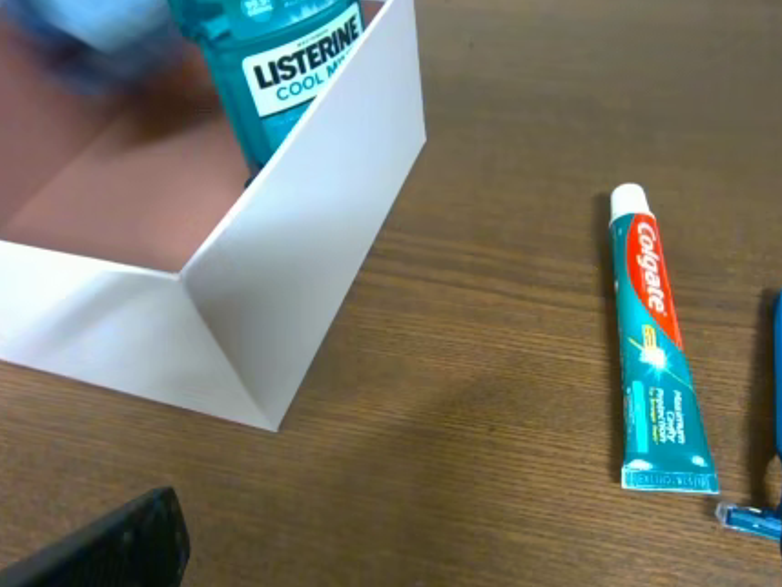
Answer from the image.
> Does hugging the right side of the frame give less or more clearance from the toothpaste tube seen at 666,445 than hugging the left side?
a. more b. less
b
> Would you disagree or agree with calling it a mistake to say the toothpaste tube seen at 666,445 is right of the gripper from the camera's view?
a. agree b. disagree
b
